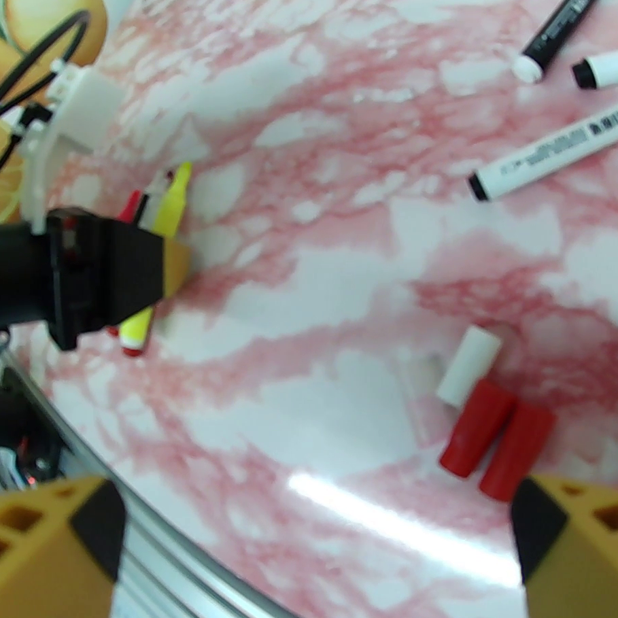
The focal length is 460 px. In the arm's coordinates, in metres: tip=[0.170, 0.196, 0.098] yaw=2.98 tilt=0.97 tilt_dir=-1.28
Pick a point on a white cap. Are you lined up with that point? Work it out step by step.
White cap: pixel (476, 353)
Spot straight below the gripper: (456, 480)
Gap right in the image ≈ 0.015 m
Gap up in the image ≈ 0.049 m
Image right, in the arm's axes = (cos(yaw), sin(yaw)) = (cos(2.98), sin(2.98)) = (-0.987, 0.161)
Image up, in the arm's axes = (-sin(yaw), cos(yaw)) = (-0.161, -0.987)
Move = gap right × image right + gap up × image up = 0.015 × (-0.987, 0.161) + 0.049 × (-0.161, -0.987) = (-0.023, -0.046) m
Target = tip + move = (0.170, 0.196) + (-0.023, -0.046) = (0.147, 0.150) m
Length of the move = √((-0.023)² + (-0.046)²) = 0.051 m
Lined up (within 0.02 m)? 0.051 ≥ 0.02, so no
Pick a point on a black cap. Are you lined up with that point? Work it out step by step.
Black cap: pixel (582, 71)
Spot straight below the gripper: (456, 480)
Gap right in the image ≈ 0.094 m
Gap up in the image ≈ 0.165 m
Image right, in the arm's axes = (cos(yaw), sin(yaw)) = (cos(2.98), sin(2.98)) = (-0.987, 0.161)
Image up, in the arm's axes = (-sin(yaw), cos(yaw)) = (-0.161, -0.987)
Move = gap right × image right + gap up × image up = 0.094 × (-0.987, 0.161) + 0.165 × (-0.161, -0.987) = (-0.119, -0.148) m
Target = tip + move = (0.170, 0.196) + (-0.119, -0.148) = (0.051, 0.048) m
Length of the move = √((-0.119)² + (-0.148)²) = 0.190 m
Lined up (within 0.02 m)? 0.190 ≥ 0.02, so no
